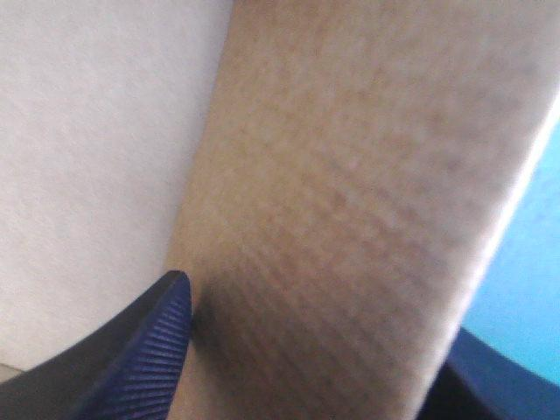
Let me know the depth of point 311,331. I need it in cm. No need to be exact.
Roughly 8 centimetres.
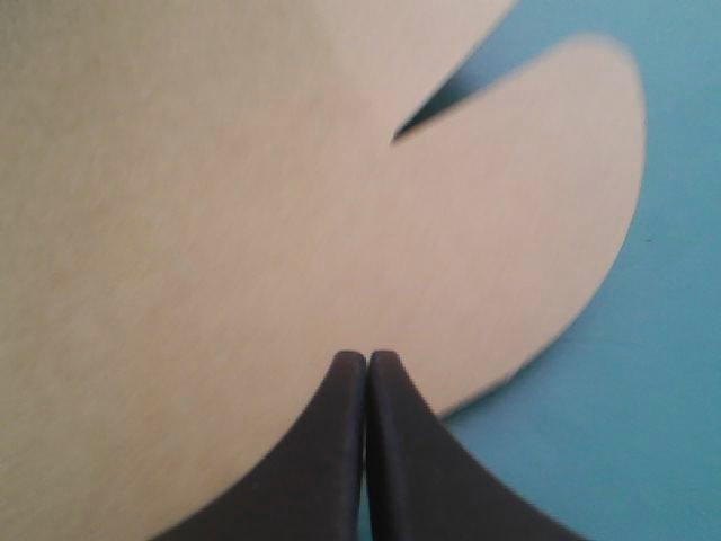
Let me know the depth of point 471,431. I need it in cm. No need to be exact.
Roughly 22 centimetres.
